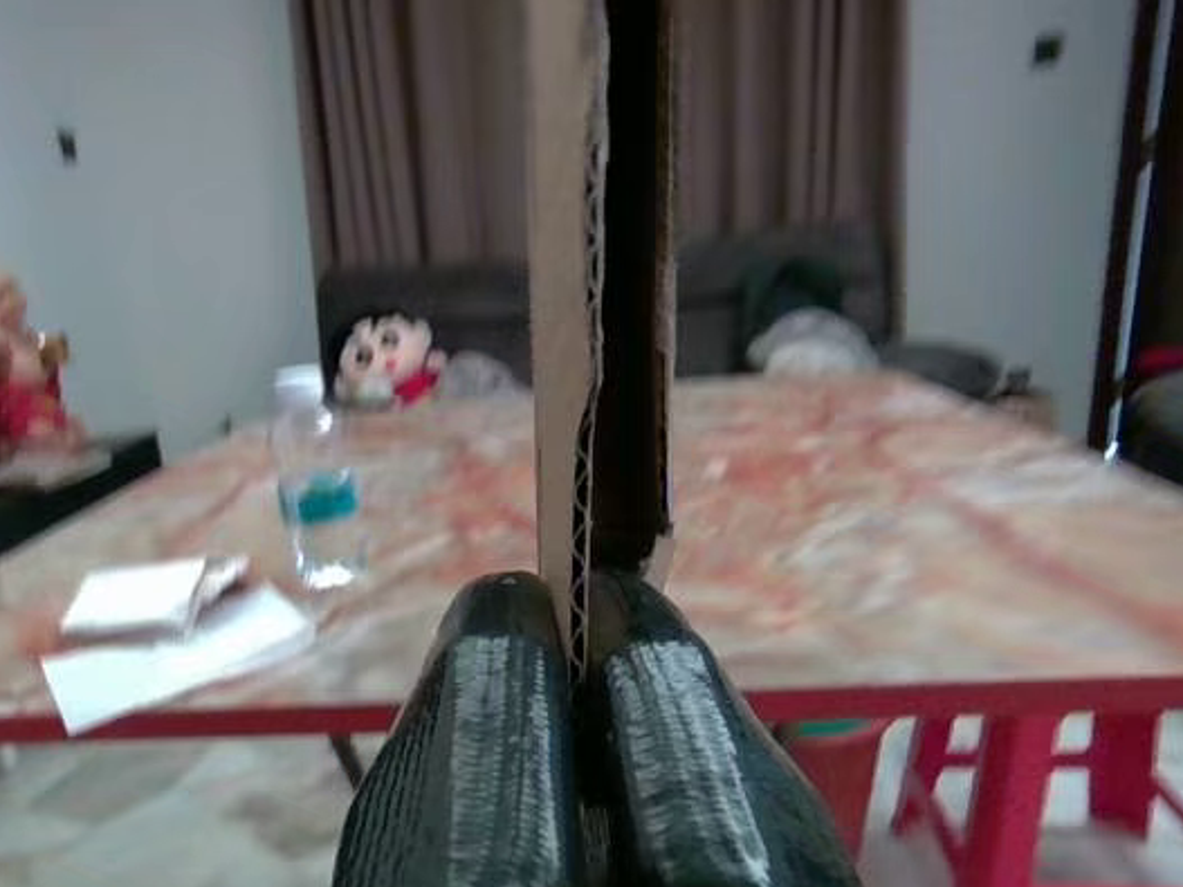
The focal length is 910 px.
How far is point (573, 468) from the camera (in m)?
0.08
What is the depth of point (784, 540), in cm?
57.4
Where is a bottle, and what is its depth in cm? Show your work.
Position in the image: (319, 495)
Edge pixels: (302, 367), (330, 587)
Size in the image = √((330 - 302)² + (587 - 367)²) = 222 px
Real size ≈ 13.7 cm
Depth = focal length × real size / size in the image = 910 × 13.7 / 222 = 56.2 cm
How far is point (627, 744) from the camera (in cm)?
6.4
